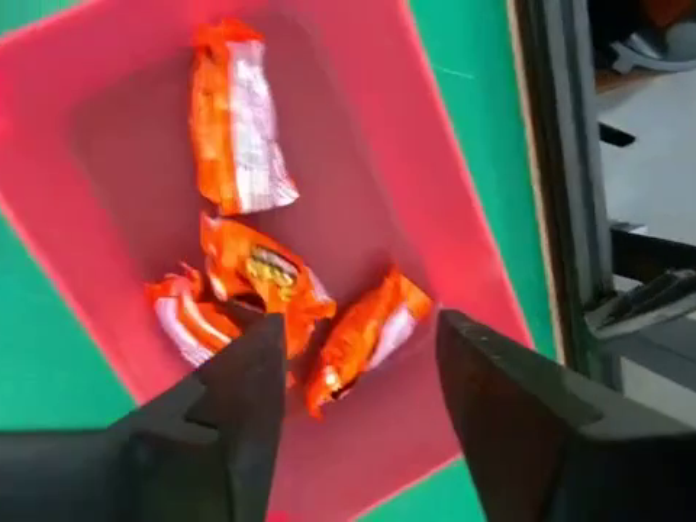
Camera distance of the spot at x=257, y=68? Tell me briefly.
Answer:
Approximately 168 millimeters.
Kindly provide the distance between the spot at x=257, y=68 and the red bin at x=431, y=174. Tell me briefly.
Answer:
73 millimeters
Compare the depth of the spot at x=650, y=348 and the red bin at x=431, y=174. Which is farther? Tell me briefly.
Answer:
I think the spot at x=650, y=348.
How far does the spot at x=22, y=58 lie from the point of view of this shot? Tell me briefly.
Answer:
Close to 118 millimeters.
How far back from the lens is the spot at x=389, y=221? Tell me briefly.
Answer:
Looks like 217 millimeters.
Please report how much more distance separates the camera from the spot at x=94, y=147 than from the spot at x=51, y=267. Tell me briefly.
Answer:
55 millimeters more distance.
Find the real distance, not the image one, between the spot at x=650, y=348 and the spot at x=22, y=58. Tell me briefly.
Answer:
306 millimeters
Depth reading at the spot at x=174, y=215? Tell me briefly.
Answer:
Looks like 190 millimeters.
